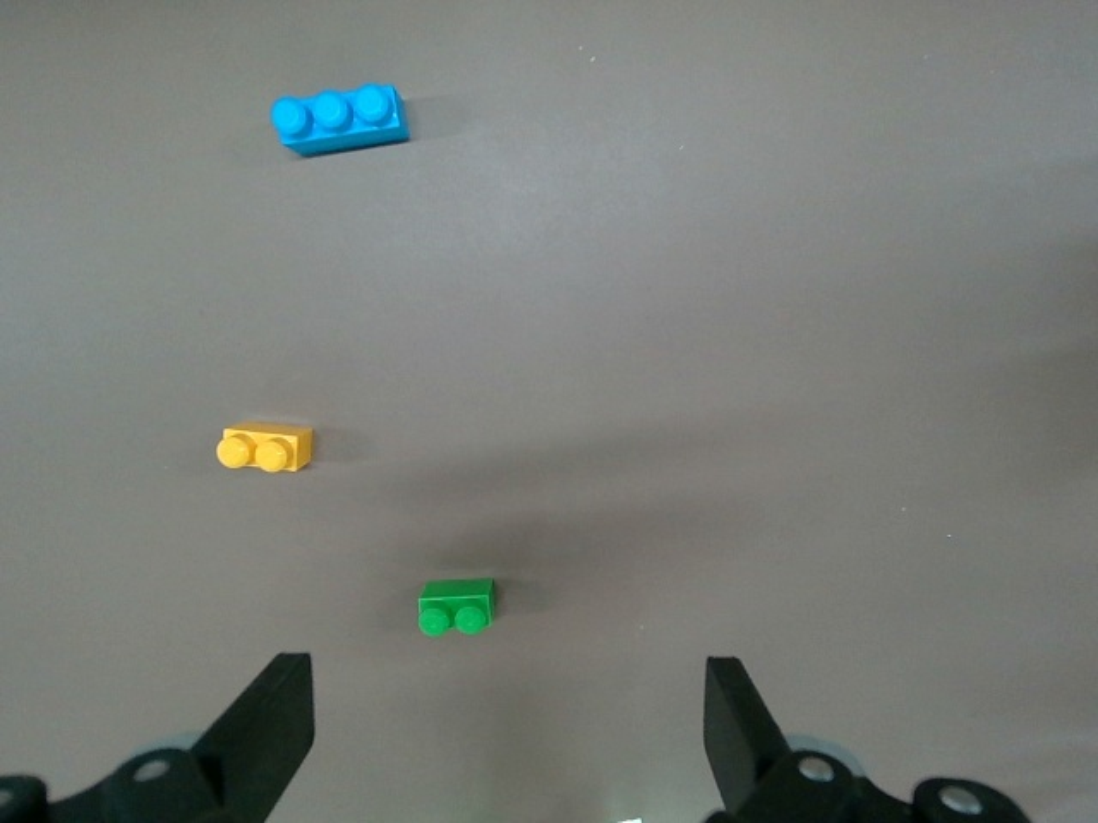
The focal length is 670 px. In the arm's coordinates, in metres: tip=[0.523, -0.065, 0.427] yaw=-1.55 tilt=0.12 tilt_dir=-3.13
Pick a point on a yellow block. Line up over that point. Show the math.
Yellow block: pixel (271, 446)
Going straight down, the gripper lands at: (543, 387)
Error right in the picture ≈ -0.225 m
Error up in the picture ≈ -0.037 m
Picture right, in the arm's axes = (cos(yaw), sin(yaw)) = (cos(-1.55), sin(-1.55)) = (0.021, -1.000)
Picture up, in the arm's axes = (-sin(yaw), cos(yaw)) = (1.000, 0.021)
Move = error right × picture right + error up × picture up = -0.225 × (0.021, -1.000) + (-0.037) × (1.000, 0.021) = (-0.042, 0.224) m
Target = tip + move = (0.523, -0.065) + (-0.042, 0.224) = (0.481, 0.159) m
Length of the move = √((-0.042)² + 0.224²) = 0.228 m
Lined up already (within 0.02 m)? 0.228 ≥ 0.02, so no
